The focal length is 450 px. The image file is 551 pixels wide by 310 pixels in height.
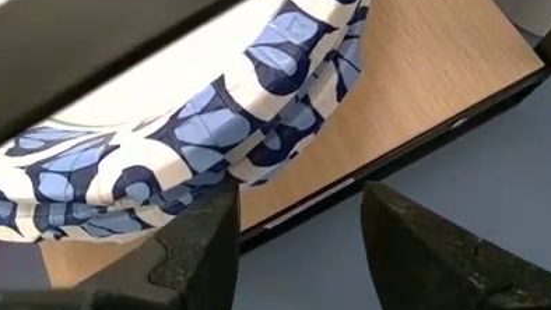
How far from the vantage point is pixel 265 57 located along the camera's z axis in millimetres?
106

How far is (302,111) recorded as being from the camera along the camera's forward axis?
120 millimetres

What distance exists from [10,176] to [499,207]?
0.596 ft

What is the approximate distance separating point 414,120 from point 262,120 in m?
0.077

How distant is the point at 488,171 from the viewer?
7.84 inches

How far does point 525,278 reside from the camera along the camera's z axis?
64 millimetres

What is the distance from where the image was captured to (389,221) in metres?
0.087

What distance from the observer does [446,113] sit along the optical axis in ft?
0.531

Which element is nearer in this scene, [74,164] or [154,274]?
[154,274]

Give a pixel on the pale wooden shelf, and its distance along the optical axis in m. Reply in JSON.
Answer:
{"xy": [395, 106], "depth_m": 0.166}

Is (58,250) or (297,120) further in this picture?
(58,250)

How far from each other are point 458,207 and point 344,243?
5.1 cm

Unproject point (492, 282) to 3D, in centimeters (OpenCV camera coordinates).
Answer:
(2.9, 1.7, 6.3)

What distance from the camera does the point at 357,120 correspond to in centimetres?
16.8

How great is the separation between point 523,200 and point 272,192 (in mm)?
107

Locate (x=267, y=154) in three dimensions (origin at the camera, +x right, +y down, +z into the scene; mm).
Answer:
(-2, 0, 122)

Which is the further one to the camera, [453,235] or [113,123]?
[113,123]

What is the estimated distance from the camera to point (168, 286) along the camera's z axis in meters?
0.061
